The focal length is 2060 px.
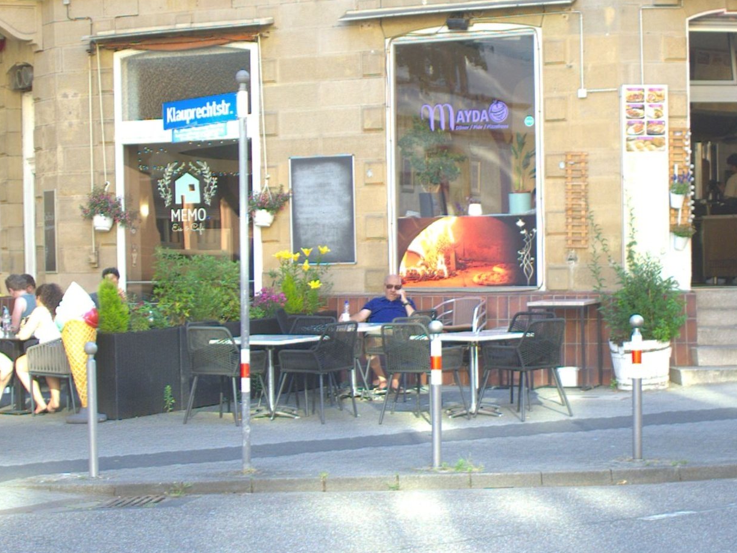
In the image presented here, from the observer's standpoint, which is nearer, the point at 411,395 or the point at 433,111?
the point at 411,395

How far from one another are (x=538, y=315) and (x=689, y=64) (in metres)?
3.01

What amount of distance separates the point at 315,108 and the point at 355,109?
487 mm

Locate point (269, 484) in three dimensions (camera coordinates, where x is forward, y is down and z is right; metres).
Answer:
(14.47, 1.45, -0.69)

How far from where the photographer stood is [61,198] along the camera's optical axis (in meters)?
24.9

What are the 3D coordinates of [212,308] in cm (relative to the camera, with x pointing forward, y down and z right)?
(2038, 31, -154)

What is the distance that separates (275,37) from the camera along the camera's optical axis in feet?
76.0

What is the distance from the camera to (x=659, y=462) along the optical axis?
14.9m

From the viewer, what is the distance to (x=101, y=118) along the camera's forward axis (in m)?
24.2

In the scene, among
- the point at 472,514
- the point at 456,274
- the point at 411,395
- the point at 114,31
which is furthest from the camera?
the point at 114,31

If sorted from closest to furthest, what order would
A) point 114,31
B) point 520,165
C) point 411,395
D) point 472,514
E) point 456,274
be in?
point 472,514
point 411,395
point 456,274
point 114,31
point 520,165

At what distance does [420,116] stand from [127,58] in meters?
3.50

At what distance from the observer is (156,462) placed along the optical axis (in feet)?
52.5

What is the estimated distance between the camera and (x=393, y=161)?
2262 cm

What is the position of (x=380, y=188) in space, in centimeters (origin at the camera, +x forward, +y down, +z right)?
(2266, -96, 13)

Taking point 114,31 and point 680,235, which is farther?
point 114,31

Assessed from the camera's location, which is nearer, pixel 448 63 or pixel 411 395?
pixel 411 395

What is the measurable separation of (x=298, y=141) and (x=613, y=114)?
367cm

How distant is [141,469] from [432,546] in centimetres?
458

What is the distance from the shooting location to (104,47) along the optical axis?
24.2 metres

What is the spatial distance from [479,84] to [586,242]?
4.66 meters

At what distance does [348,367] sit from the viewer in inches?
728

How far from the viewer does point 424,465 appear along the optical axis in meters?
15.2
